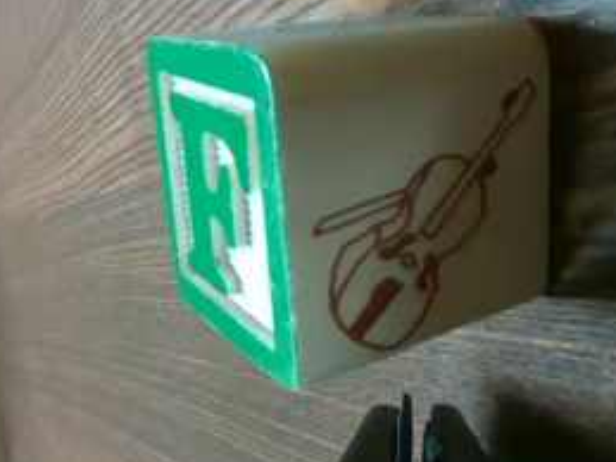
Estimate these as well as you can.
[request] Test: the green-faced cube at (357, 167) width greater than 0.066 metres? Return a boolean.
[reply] false
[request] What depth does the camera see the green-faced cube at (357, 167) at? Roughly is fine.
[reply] approximately 0.07 metres
